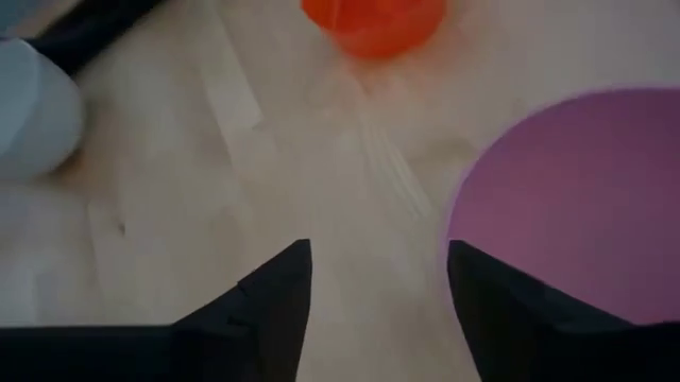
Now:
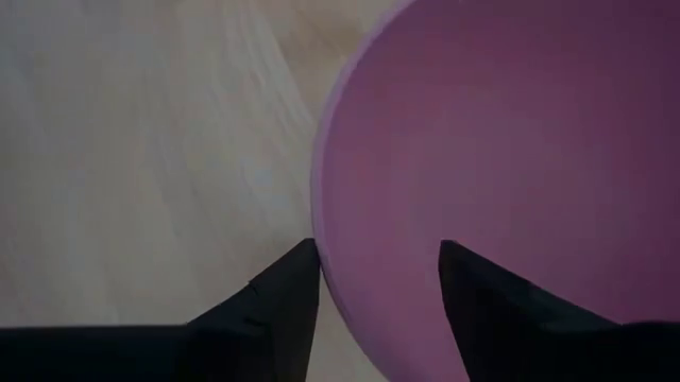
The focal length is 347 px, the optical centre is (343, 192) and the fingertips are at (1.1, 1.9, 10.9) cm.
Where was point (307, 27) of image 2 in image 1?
[425, 146]
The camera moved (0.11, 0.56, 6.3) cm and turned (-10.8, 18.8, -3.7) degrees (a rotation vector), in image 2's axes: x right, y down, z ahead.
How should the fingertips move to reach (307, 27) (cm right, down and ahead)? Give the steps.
Match in image 1: (425, 146)
Lens distortion: small
Without the rotation = (425, 146) rotated by (10.8, -18.8, 3.7) degrees = (315, 80)
Parallax in y = 80 - 27 = 53 px
Pixels from centre = 80 - 192 = -112 px
Depth = (focal length * move down - pixels from centre * move ahead) / parallax = (347 * 0.56 - (-112) * 6.3) / 53 = (194.32 - (-705.6)) / 53 = 899.92 / 53 = 17.0 cm
Right of the camera = (x - centre x) * depth / focal length = (307 - 343) * 17.0 / 347 = -1.8 cm
Down from the camera = (y - centre y) * depth / focal length = (27 - 192) * 17.0 / 347 = -8.1 cm
From the fingertips = (right, down, depth) - fingertips = (-1.8, -8.1, 17.0) - (1.1, 1.9, 10.9) = (-2.9, -10.0, 6.1) cm
Would the fingertips close on that exact spot? no
